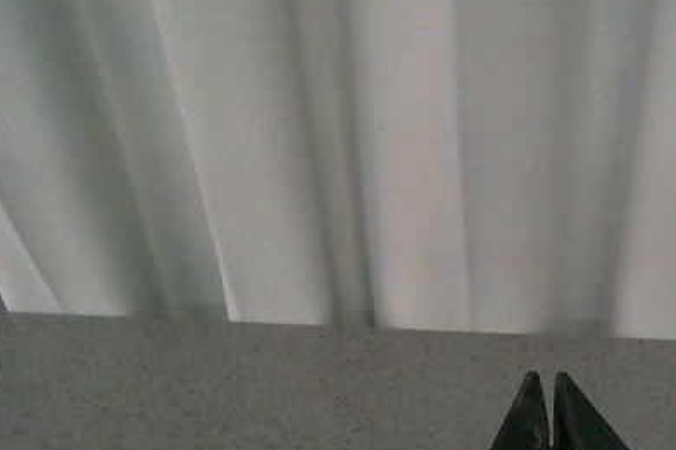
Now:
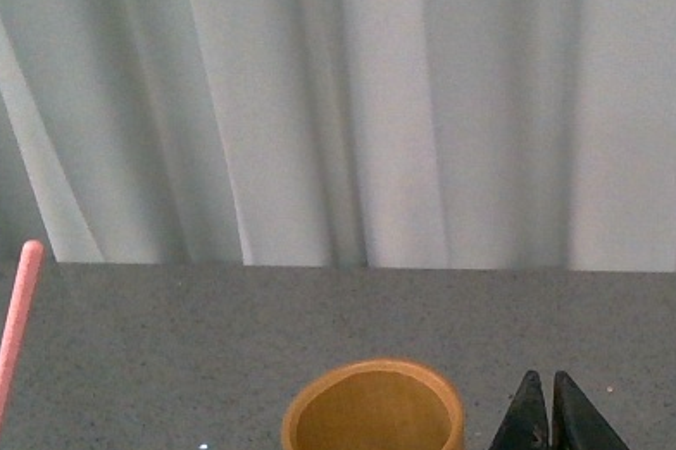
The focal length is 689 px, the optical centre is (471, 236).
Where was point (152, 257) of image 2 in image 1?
[120, 310]
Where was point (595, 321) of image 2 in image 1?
[650, 413]
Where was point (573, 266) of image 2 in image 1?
[618, 333]
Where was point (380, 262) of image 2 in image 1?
[390, 323]
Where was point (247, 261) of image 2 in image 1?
[233, 317]
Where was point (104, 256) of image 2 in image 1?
[63, 307]
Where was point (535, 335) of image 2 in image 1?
hidden
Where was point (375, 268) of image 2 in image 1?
[384, 329]
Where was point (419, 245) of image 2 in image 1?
[437, 306]
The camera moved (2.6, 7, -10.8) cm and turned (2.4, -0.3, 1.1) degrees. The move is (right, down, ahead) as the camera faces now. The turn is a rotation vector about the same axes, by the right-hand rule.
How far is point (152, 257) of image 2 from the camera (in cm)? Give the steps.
Match in image 1: (120, 310)
Lens distortion: small
Corrected for the turn = (120, 310) rotated by (-2.4, 0.3, -1.1) degrees = (124, 346)
Shift in y = 346 − 257 = 89 px
Pixels from centre = 346 − 236 = 110 px
Depth = (focal length × move down − pixels from centre × move ahead) / shift = (689 × 7 − 110 × (-10.8)) / 89 = (4823 − (-1188)) / 89 = 6011 / 89 = 67.5 cm
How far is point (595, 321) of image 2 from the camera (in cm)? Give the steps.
Match in image 1: (650, 413)
Lens distortion: small
Corrected for the turn = (650, 413) rotated by (-2.4, 0.3, -1.1) degrees = (660, 441)
Shift in y = 441 − 321 = 120 px
Pixels from centre = 441 − 236 = 205 px
Depth = (focal length × move down − pixels from centre × move ahead) / shift = (689 × 7 − 205 × (-10.8)) / 120 = (4823 − (-2214)) / 120 = 7037 / 120 = 58.6 cm
